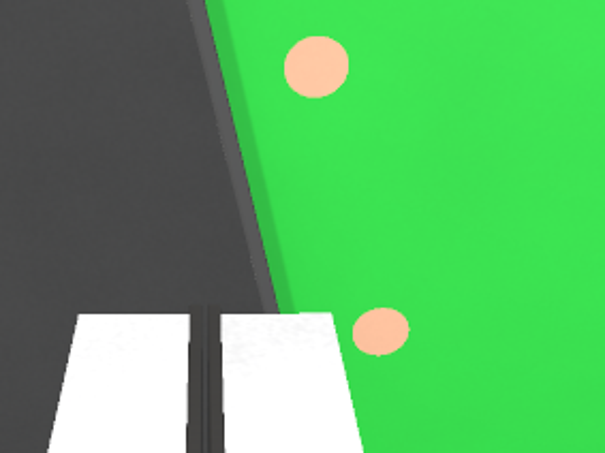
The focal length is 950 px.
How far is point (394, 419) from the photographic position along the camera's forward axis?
167mm

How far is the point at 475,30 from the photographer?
0.14 metres

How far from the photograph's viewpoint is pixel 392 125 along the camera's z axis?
0.14 meters

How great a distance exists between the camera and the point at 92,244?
136mm

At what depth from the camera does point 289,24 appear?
0.433 ft

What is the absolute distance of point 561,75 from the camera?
0.14 m

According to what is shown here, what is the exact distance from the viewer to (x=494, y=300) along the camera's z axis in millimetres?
158

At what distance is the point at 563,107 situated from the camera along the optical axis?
143 millimetres
